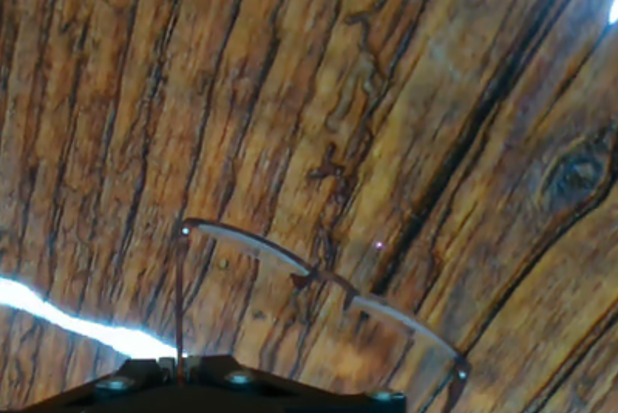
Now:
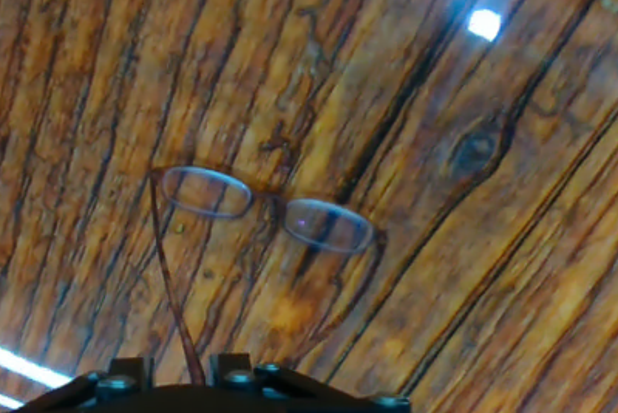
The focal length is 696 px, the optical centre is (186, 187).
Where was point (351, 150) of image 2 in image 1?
[419, 177]
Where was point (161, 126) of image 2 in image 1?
[196, 152]
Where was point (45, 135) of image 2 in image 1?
[74, 164]
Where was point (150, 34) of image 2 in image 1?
[178, 52]
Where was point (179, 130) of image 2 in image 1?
[216, 157]
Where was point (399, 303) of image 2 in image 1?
[487, 353]
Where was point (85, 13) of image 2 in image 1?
[107, 32]
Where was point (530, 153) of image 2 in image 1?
out of view
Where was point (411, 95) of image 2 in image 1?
[491, 111]
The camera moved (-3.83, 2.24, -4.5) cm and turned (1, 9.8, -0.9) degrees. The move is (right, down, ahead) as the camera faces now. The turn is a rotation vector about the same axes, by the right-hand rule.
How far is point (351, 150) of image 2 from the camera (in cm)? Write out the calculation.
Match in image 1: (419, 177)
Lens distortion: small
Corrected for the turn = (419, 177) rotated by (-1, -9.8, 0.9) degrees = (293, 192)
Parallax in x = 293 − 351 = -58 px
Pixels from centre = 293 − 186 = 107 px
Depth = (focal length × move right − pixels from centre × move ahead) / parallax = (696 × (-3.83) − 107 × (-4.5)) / (-58) = (-2665.68 − (-481.5)) / (-58) = -2184.18 / (-58) = 37.7 cm
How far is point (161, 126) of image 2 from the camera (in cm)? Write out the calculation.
Match in image 1: (196, 152)
Lens distortion: small
Corrected for the turn = (196, 152) rotated by (-1, -9.8, 0.9) degrees = (77, 163)
Parallax in x = 77 − 161 = -84 px
Pixels from centre = 77 − 186 = -109 px
Depth = (focal length × move right − pixels from centre × move ahead) / parallax = (696 × (-3.83) − (-109) × (-4.5)) / (-84) = (-2665.68 − 490.5) / (-84) = -3156.18 / (-84) = 37.6 cm
